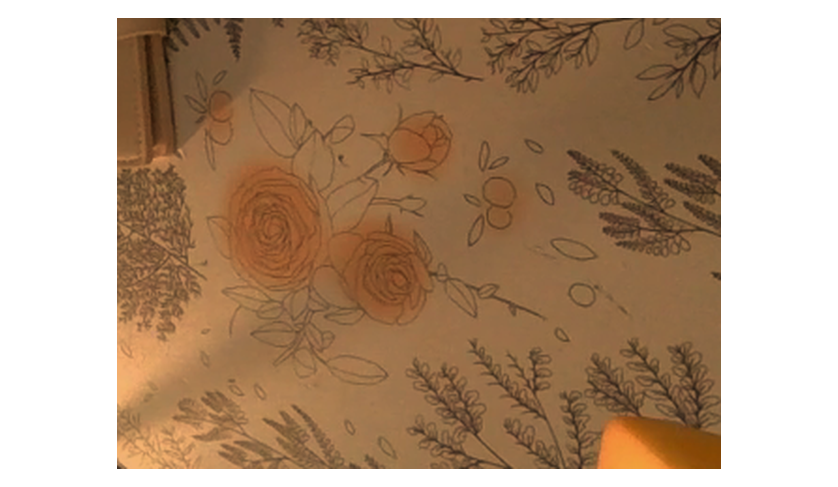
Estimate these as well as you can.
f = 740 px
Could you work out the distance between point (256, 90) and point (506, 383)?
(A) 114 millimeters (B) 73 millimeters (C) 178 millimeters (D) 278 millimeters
(A)
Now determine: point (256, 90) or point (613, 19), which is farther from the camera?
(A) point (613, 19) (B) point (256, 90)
(B)
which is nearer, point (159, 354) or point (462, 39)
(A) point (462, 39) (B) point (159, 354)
(A)
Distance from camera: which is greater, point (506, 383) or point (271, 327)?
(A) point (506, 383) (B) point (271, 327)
(B)
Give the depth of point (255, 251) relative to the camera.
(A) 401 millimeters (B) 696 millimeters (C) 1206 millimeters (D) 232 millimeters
(D)
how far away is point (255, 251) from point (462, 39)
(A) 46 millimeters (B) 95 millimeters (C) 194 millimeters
(B)
